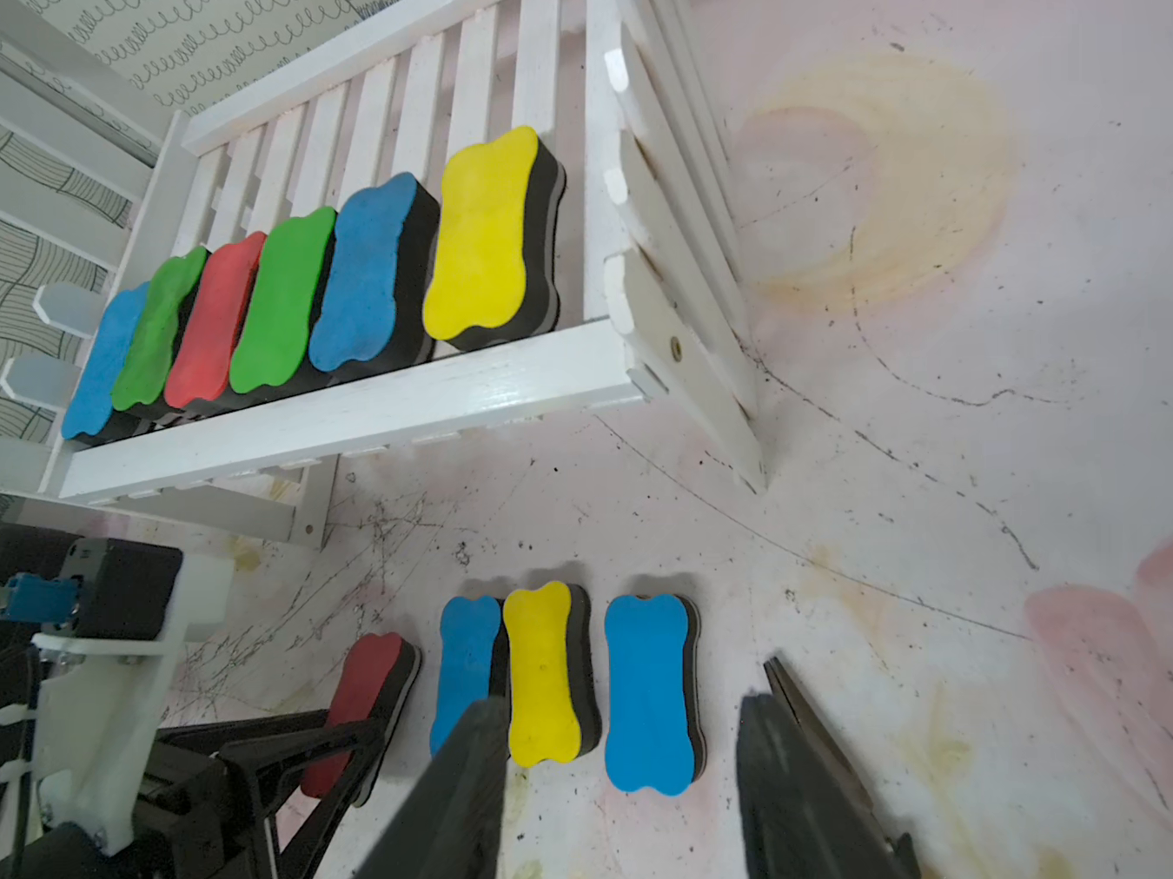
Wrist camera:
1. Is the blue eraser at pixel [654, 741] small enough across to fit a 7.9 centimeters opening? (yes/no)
Yes.
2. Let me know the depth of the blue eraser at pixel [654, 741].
That's 23.7 centimeters.
